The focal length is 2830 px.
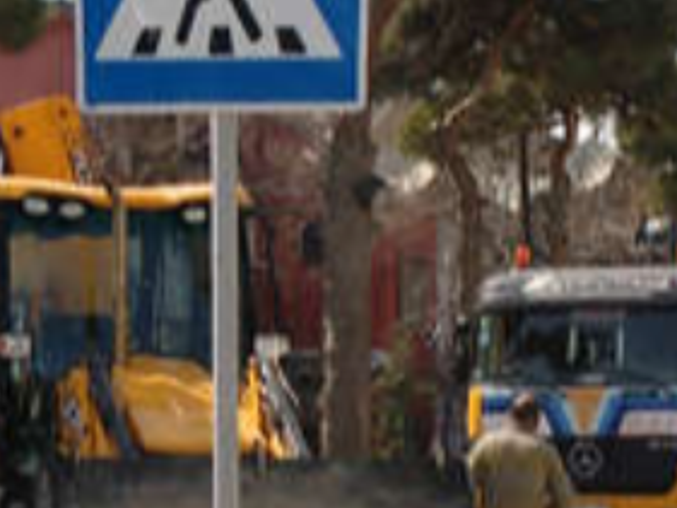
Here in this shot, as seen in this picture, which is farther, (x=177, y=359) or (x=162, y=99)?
(x=177, y=359)

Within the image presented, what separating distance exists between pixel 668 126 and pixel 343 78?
30.2 metres

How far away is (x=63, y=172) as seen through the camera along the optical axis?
17366mm

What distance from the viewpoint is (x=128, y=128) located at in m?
41.7

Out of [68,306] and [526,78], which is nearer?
[68,306]

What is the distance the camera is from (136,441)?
15.1 metres

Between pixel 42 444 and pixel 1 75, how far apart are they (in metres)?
38.8

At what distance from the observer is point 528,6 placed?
110ft

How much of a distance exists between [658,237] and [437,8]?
17.7 ft

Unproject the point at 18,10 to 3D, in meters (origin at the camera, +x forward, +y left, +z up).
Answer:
(26.13, 2.93, 2.22)

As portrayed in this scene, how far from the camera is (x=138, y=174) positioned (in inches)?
1601

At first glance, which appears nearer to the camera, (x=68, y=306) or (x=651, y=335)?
(x=68, y=306)

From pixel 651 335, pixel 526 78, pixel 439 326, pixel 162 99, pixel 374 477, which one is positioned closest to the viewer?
pixel 162 99

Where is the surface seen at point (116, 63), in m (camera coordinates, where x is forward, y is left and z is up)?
(6.42, 0.50, 0.43)

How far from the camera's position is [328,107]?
6.27 m

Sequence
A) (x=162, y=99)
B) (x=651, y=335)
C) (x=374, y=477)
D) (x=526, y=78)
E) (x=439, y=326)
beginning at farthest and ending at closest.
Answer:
(x=439, y=326) > (x=526, y=78) > (x=651, y=335) > (x=374, y=477) > (x=162, y=99)

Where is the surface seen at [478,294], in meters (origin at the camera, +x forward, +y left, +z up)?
(27.03, -1.34, -0.39)

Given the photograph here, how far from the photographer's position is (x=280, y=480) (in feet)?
46.9

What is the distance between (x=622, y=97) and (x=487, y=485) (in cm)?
1941

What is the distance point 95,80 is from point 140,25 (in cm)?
16

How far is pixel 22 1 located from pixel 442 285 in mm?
36998

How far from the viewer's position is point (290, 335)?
650 inches

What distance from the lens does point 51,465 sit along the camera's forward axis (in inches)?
559
